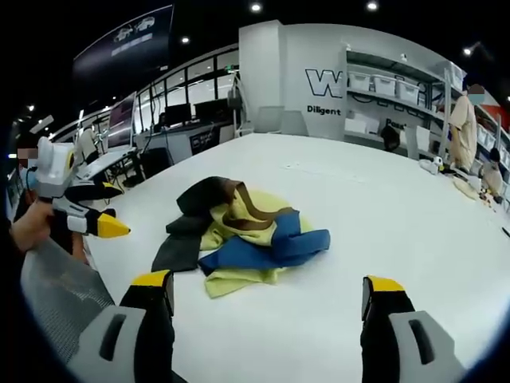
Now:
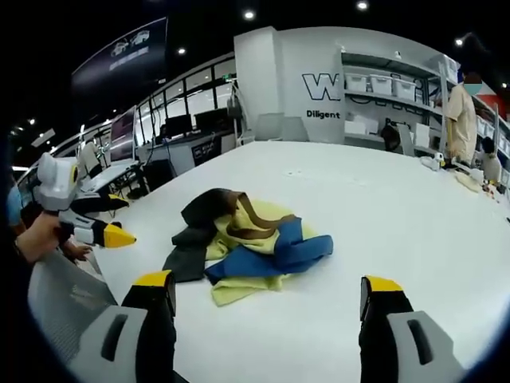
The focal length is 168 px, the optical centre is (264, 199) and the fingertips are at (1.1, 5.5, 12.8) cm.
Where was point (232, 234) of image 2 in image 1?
[228, 224]
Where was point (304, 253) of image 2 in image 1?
[301, 246]
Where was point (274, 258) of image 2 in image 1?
[271, 250]
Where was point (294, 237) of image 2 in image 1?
[292, 230]
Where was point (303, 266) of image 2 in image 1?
[299, 259]
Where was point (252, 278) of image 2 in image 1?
[246, 270]
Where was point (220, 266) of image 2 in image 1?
[214, 256]
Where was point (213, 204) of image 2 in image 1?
[211, 192]
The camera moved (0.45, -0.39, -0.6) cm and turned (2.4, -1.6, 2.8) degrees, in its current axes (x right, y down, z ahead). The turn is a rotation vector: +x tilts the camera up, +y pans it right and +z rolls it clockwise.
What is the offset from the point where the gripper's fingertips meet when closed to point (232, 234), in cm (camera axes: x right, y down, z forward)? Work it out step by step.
In image 1: (228, 224)
Lens distortion: small
With the camera's turn undone = (228, 224) rotated by (-2.4, 1.6, -2.8) degrees = (234, 233)
Parallax in x = 234 - 232 = 2 px, too small to triangulate
Depth: about 25.6 cm
Right of the camera: about -5.1 cm
Down from the camera: about 5.4 cm
Offset = (right, down, depth) - fingertips = (-5.1, 5.4, 25.6) - (1.1, 5.5, 12.8) = (-6.2, -0.1, 12.8) cm
Between the fingers? no
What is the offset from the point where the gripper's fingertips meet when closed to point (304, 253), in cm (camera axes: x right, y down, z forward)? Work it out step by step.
In image 1: (301, 246)
Lens distortion: small
With the camera's turn undone = (301, 246) rotated by (-2.4, 1.6, -2.8) degrees = (309, 252)
Parallax in x = 309 - 304 = 5 px, too small to triangulate
Depth: about 20.5 cm
Right of the camera: about 5.0 cm
Down from the camera: about 6.9 cm
Offset = (right, down, depth) - fingertips = (5.0, 6.9, 20.5) - (1.1, 5.5, 12.8) = (3.9, 1.4, 7.7) cm
Between the fingers? no
